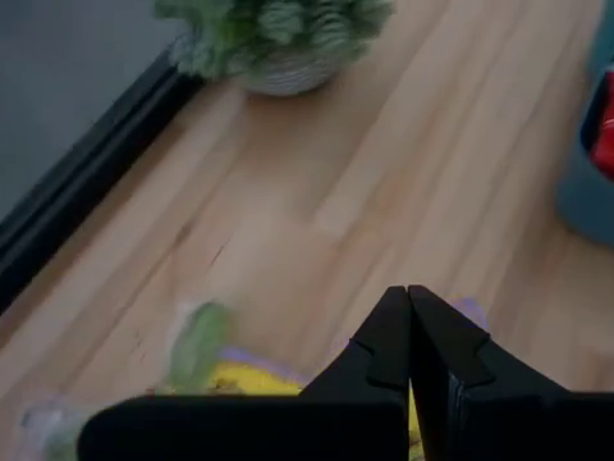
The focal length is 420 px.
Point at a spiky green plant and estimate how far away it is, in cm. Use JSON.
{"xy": [241, 31], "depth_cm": 20.0}
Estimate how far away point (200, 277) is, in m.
0.240
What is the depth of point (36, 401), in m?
0.216
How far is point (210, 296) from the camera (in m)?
0.235
